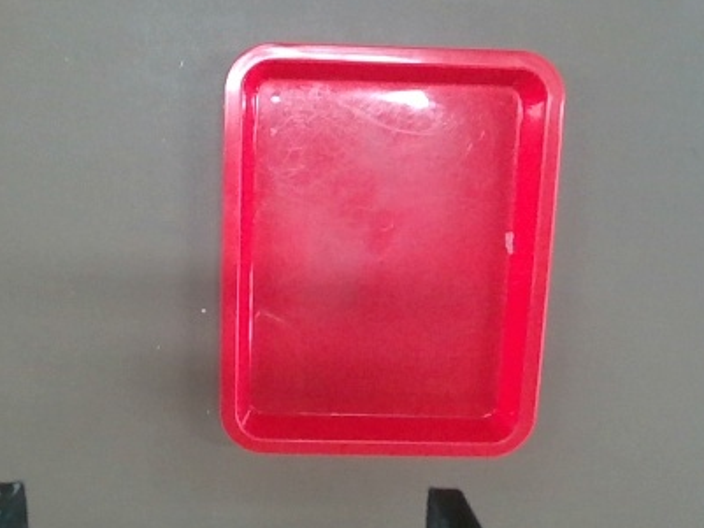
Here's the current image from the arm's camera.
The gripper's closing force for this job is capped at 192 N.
[request] How far does the camera sit from the plain red tray at 394,437? Report lengths in centimeters.
[reply] Looks like 58.4 cm.
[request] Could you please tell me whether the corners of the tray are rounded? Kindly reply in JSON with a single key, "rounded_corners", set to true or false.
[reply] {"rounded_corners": true}
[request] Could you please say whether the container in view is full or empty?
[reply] The container is empty.
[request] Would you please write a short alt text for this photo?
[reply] A shallow red tray rests on a plain grey surface, seen from above.
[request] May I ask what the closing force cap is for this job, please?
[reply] The closing force is capped at 192 N.
